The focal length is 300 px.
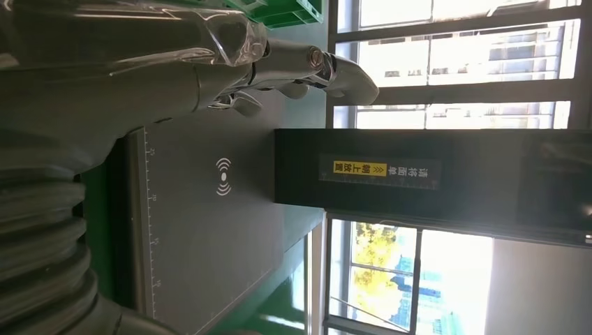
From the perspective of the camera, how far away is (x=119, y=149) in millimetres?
302
